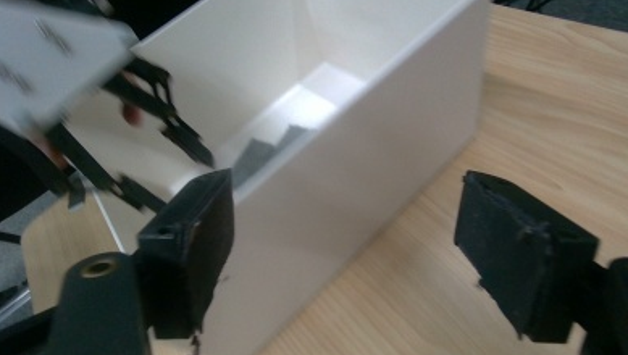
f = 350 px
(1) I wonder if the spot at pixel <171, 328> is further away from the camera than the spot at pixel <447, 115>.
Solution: No
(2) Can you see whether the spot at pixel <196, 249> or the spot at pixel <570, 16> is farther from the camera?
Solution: The spot at pixel <570, 16>
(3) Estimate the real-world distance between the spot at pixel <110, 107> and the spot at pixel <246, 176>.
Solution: Around 14 centimetres
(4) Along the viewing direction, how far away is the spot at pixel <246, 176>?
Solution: Around 36 centimetres
